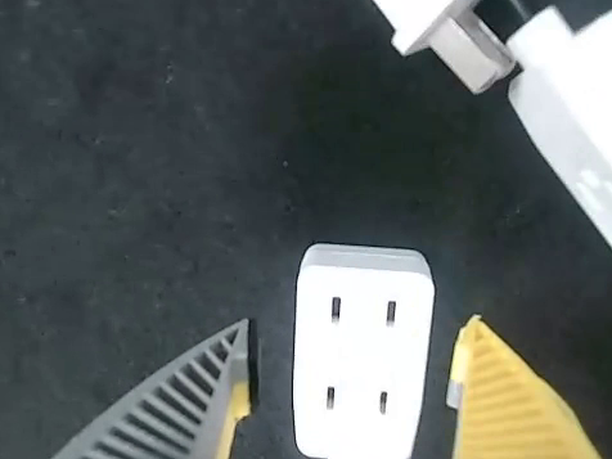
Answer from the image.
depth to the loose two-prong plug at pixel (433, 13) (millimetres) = 112
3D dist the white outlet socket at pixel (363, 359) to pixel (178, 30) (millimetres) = 85
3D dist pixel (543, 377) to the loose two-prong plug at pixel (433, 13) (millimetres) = 93
